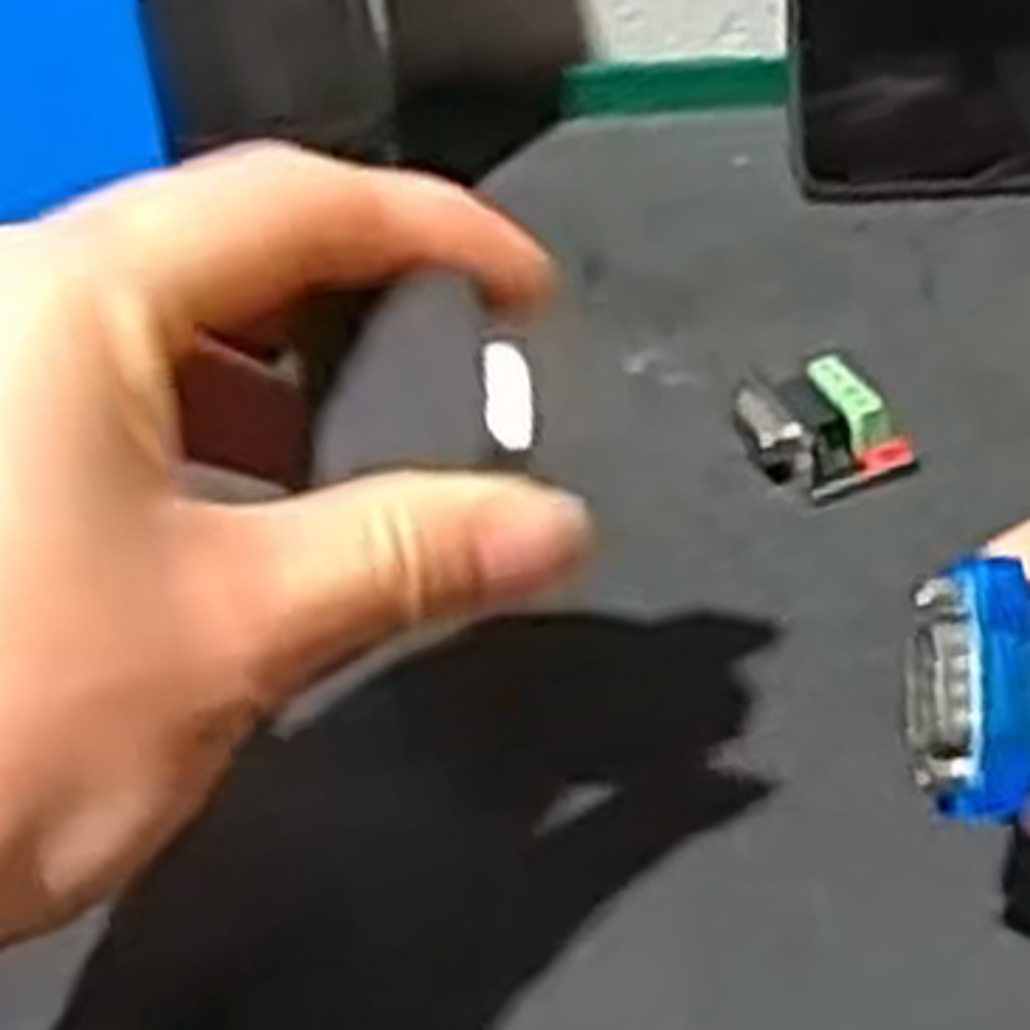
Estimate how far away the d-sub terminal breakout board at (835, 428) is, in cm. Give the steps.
Edge pixels: (747, 456), (889, 404)
Real size ~ 3.0 cm
Size in pixels = sqrt((889 - 747)**2 + (456 - 404)**2) = 151 px
Focal length ~ 2230 px
Depth = focal length * real size / size in pixels = 2230 * 3.0 / 151 = 44.3 cm
